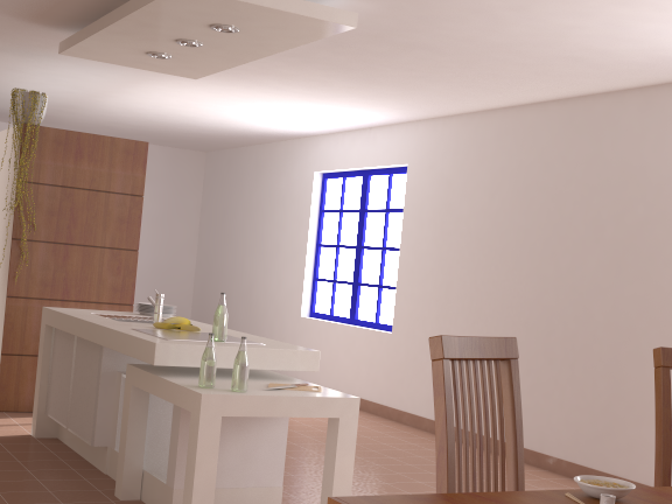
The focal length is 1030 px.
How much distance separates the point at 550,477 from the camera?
6.54m

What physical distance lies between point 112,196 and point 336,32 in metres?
2.97

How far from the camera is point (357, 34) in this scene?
574 cm

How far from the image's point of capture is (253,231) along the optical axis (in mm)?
11384

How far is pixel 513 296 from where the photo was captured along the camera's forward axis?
7307 millimetres

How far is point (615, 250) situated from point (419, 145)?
253cm

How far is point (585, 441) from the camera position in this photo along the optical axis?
21.4 feet

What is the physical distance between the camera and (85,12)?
19.2 ft

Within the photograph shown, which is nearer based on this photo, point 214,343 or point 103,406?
point 214,343

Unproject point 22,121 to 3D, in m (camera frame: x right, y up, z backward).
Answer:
(-2.16, 0.89, -7.22)

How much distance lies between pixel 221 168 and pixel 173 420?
7.92m

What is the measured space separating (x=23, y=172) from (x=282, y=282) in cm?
386

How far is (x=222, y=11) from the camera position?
4933mm

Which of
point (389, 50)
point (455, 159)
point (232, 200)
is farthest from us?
point (232, 200)

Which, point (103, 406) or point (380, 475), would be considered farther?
point (380, 475)

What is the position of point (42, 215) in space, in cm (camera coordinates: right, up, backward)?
(-205, 25, -729)

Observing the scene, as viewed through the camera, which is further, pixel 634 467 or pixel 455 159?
pixel 455 159

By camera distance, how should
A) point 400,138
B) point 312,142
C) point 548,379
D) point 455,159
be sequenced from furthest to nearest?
1. point 312,142
2. point 400,138
3. point 455,159
4. point 548,379

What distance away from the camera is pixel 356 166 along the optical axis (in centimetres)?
949

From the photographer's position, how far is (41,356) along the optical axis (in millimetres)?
6375

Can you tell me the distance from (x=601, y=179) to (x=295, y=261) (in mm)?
4360

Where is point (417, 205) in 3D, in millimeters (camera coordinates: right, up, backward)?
(670, 379, -8527)

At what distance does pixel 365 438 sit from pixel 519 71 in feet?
9.40
